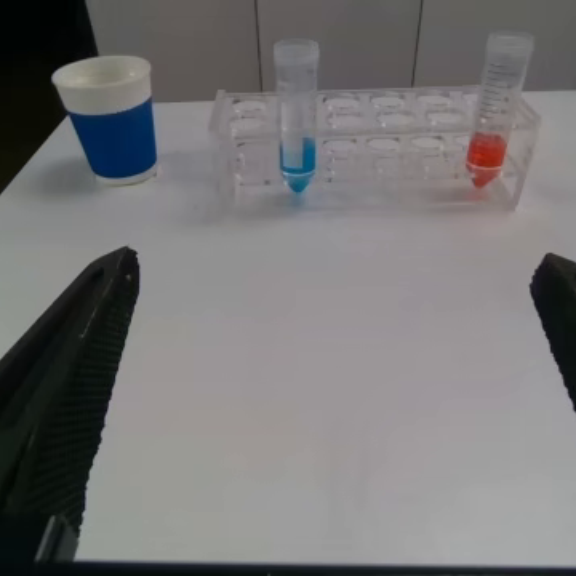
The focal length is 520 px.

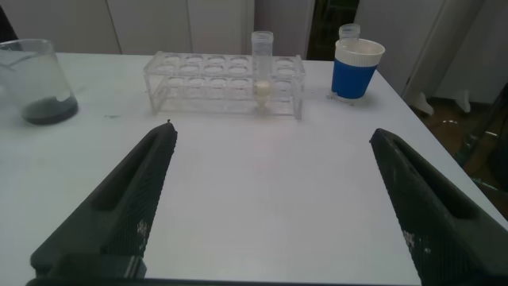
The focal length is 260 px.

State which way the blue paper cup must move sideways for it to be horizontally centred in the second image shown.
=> Left
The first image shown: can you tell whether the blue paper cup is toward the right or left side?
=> Left
